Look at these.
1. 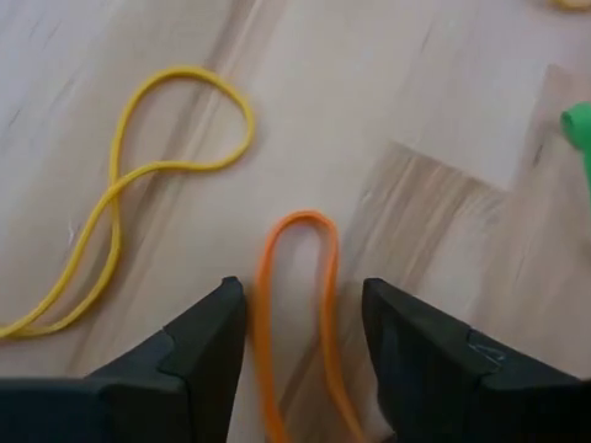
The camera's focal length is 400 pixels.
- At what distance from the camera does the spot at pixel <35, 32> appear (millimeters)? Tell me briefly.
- 107 mm.
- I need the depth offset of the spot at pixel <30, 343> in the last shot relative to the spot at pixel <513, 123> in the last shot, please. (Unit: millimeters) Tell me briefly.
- About -34 mm.
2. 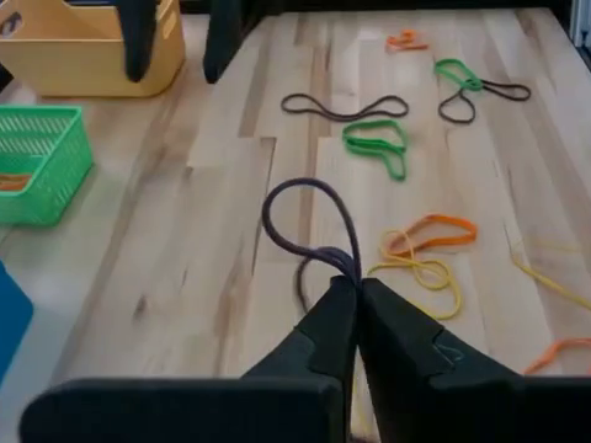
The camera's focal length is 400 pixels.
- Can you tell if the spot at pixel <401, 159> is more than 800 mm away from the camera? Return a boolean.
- false
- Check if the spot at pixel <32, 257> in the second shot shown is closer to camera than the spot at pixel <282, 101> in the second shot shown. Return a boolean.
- true
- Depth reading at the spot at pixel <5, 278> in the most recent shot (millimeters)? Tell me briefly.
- 290 mm from the camera.
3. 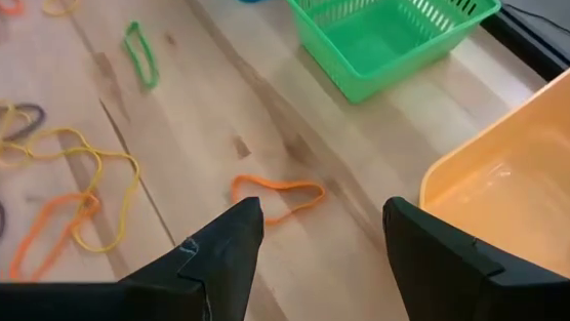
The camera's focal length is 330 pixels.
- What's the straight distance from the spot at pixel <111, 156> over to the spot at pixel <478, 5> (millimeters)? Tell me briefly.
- About 339 mm apart.
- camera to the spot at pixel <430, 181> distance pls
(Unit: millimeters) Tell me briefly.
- Approximately 196 mm.
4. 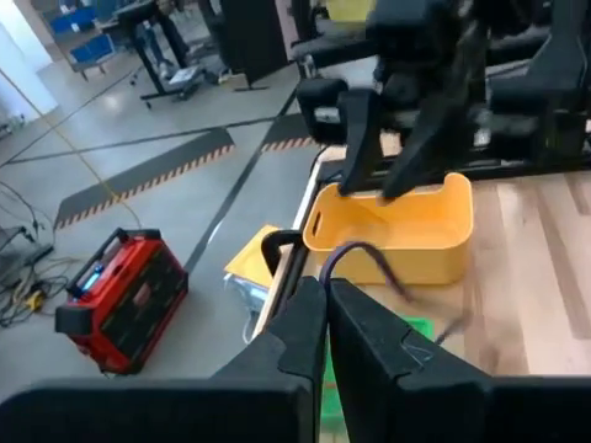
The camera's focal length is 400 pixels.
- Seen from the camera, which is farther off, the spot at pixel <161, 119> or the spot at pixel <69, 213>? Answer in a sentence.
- The more distant is the spot at pixel <161, 119>.
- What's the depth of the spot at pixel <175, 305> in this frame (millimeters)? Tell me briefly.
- About 1796 mm from the camera.
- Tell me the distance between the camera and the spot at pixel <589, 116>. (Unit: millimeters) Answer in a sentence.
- The depth is 522 mm.
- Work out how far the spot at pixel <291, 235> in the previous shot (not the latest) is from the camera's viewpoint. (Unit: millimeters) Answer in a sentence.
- The camera is 251 mm from the spot at pixel <291, 235> in the previous shot (not the latest).
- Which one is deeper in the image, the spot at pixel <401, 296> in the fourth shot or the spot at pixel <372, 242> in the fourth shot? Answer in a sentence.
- The spot at pixel <372, 242> in the fourth shot is the more distant one.
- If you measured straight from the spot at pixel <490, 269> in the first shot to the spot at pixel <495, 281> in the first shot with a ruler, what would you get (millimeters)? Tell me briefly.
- Approximately 3 mm.
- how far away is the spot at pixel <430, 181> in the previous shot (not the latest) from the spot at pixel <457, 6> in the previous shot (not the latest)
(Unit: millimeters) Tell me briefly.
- Approximately 198 mm.
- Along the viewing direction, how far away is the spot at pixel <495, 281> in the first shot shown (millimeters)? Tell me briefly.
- Roughly 121 mm from the viewpoint.
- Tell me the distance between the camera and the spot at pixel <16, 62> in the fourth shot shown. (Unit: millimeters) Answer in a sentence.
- The camera is 4784 mm from the spot at pixel <16, 62> in the fourth shot shown.
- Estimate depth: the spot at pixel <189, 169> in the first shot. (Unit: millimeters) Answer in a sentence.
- That's 108 mm.
